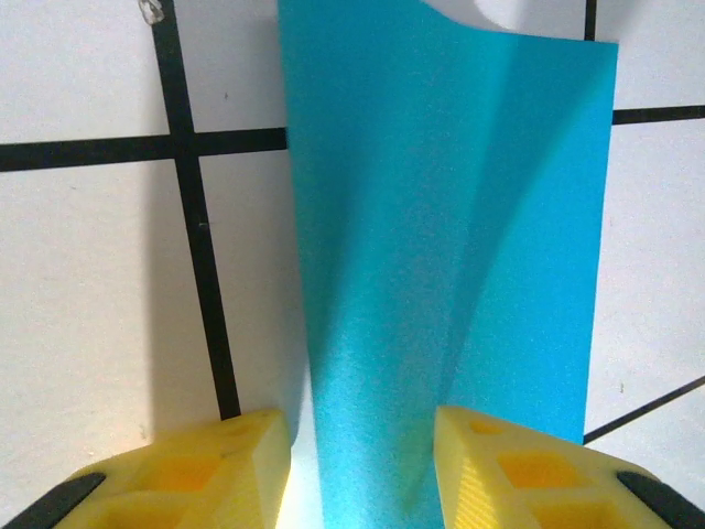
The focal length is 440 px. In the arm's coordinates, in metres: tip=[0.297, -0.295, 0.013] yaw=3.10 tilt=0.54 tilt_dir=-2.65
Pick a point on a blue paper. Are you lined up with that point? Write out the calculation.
Blue paper: pixel (448, 142)
Spot straight below the gripper: (353, 422)
Error right in the picture ≈ 0.022 m
Error up in the picture ≈ 0.060 m
Picture right, in the arm's axes = (cos(yaw), sin(yaw)) = (cos(3.10), sin(3.10)) = (-0.999, 0.042)
Picture up, in the arm's axes = (-sin(yaw), cos(yaw)) = (-0.042, -0.999)
Move = error right × picture right + error up × picture up = 0.022 × (-0.999, 0.042) + 0.060 × (-0.042, -0.999) = (-0.024, -0.059) m
Goal = tip + move = (0.297, -0.295) + (-0.024, -0.059) = (0.273, -0.354) m
Length of the move = √((-0.024)² + (-0.059)²) = 0.064 m
Lined up (within 0.02 m)? 0.064 ≥ 0.02, so no
